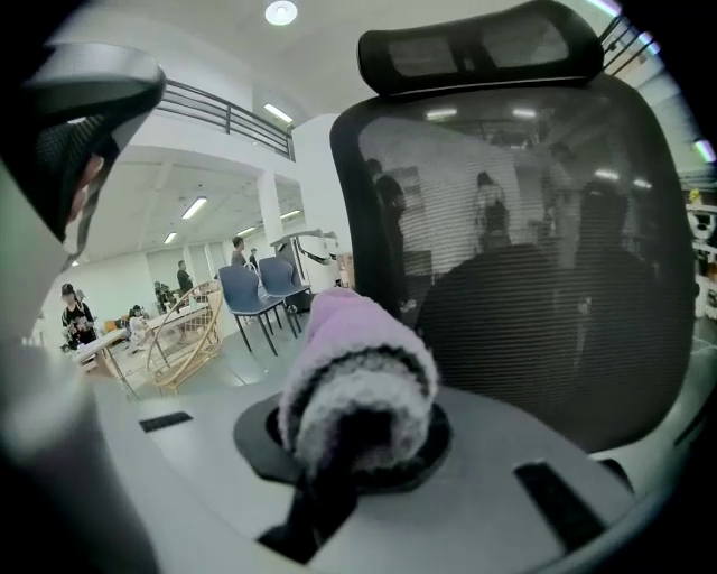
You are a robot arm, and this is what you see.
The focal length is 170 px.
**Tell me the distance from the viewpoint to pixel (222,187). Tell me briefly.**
Pixel (222,187) sits 103.3 inches from the camera.

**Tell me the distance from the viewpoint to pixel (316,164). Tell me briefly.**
Pixel (316,164) sits 109.1 inches from the camera.

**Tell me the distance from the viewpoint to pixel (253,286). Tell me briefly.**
Pixel (253,286) sits 60.9 inches from the camera.

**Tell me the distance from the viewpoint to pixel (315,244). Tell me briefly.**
Pixel (315,244) sits 83.5 inches from the camera.

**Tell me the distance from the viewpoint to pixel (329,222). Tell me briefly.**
Pixel (329,222) sits 118.0 inches from the camera.

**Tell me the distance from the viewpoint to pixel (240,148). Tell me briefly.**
Pixel (240,148) sits 70.6 inches from the camera.

